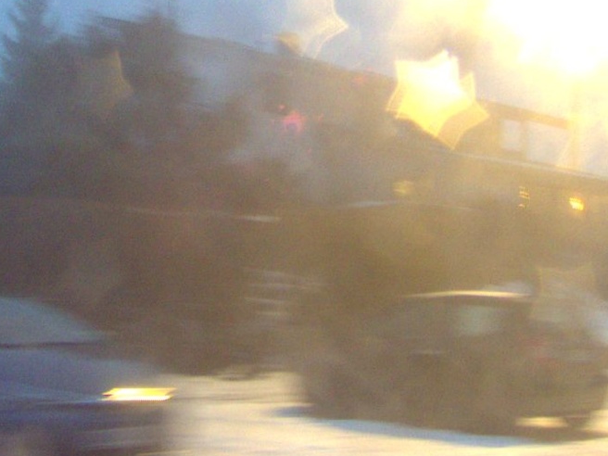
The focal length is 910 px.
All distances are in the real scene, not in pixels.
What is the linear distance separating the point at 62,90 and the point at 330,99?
56.3ft

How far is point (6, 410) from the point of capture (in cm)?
550

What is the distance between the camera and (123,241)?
12.2 metres

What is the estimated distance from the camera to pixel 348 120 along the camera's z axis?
35.4 metres

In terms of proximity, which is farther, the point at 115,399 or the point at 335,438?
the point at 335,438

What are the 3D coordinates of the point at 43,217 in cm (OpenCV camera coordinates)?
(-339, -15, 1151)

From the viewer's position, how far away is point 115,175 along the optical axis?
13.5m

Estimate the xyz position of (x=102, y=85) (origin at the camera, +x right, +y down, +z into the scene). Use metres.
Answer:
(-4.05, -2.76, 18.12)

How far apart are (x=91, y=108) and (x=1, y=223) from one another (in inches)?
293

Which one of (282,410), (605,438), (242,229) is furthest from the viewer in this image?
(242,229)

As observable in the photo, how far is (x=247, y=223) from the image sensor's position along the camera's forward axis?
530 inches

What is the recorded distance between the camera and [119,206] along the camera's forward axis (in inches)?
482

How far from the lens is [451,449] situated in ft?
26.5

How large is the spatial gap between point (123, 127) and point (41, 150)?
17.7ft

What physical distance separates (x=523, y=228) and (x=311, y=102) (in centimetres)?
1119

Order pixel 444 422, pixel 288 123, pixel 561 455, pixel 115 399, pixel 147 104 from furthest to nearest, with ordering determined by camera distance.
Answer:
pixel 288 123, pixel 147 104, pixel 444 422, pixel 561 455, pixel 115 399

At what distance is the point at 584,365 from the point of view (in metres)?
10.1

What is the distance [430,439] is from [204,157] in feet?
37.2

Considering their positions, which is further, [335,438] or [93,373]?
[335,438]

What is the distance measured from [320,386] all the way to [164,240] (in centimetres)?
298

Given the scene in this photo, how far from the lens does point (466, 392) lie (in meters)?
9.96

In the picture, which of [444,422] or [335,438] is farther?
[444,422]

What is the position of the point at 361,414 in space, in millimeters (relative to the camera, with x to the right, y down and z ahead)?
(600, 2002, 10429)
